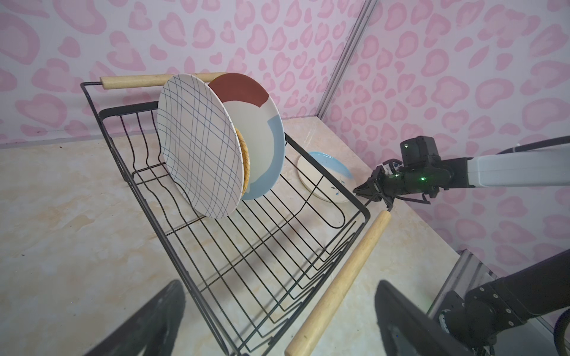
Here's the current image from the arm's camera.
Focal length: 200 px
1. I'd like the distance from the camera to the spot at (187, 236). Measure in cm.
40.5 centimetres
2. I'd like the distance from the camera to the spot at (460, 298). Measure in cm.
49.2 centimetres
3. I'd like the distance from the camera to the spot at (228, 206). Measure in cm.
37.2 centimetres
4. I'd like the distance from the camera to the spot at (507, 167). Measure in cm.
33.6 centimetres
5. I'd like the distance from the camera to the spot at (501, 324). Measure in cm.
33.9 centimetres
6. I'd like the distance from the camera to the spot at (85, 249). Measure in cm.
33.9 centimetres
